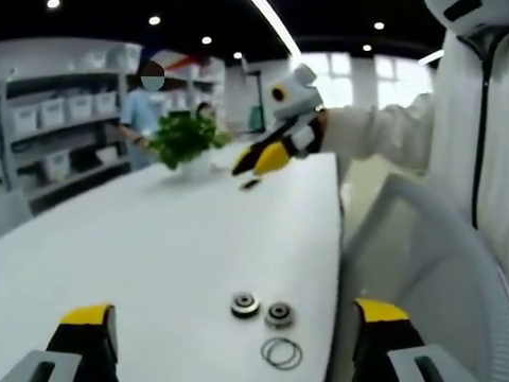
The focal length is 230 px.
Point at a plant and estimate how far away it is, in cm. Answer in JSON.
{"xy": [183, 137], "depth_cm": 88.8}
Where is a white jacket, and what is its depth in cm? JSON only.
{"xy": [396, 131], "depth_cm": 30.4}
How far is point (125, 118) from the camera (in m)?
1.580
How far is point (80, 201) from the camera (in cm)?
92.3
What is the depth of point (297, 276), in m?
0.371
